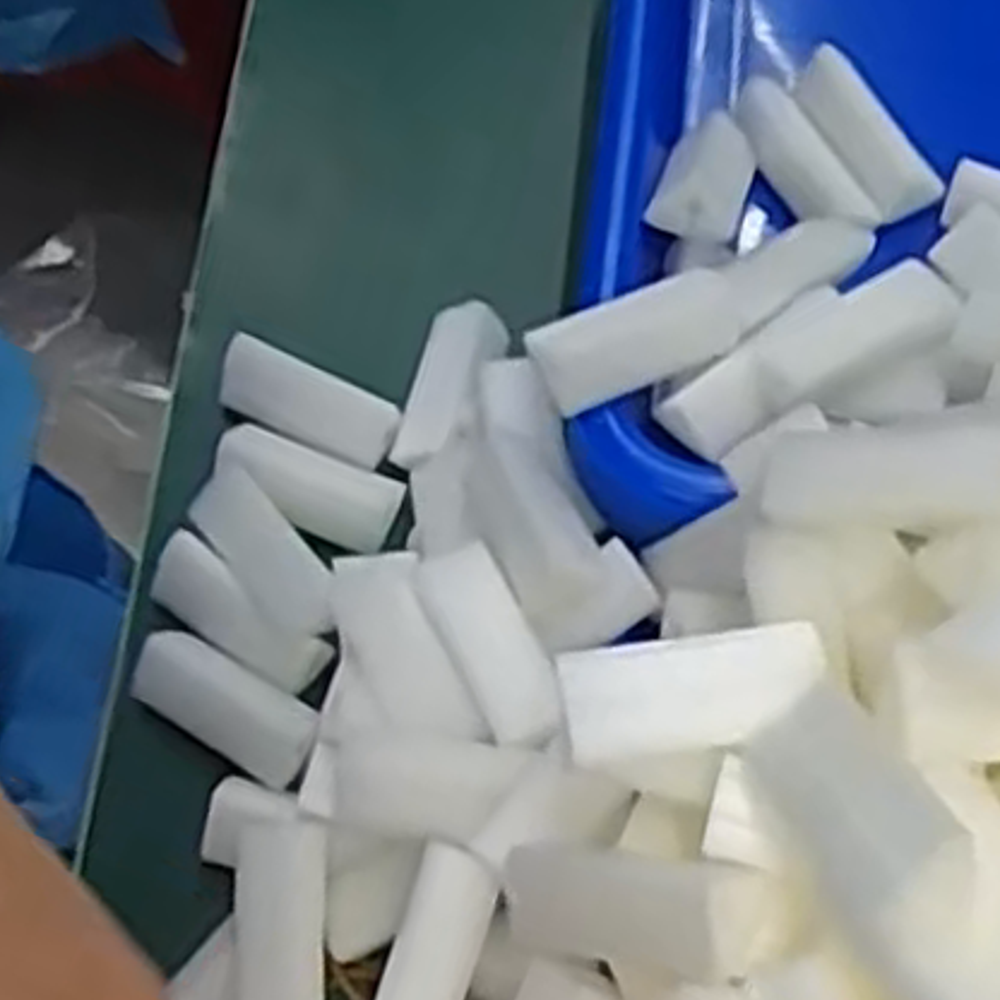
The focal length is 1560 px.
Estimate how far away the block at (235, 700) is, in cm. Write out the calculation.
Edges: (139, 656), (307, 757)
True size ≈ 4.5 cm
Size in pixels = sqrt((307 - 139)^2 + (757 - 656)^2) = 196 px
Depth = focal length * true size / size in pixels = 1560 * 4.5 / 196 = 35.8 cm
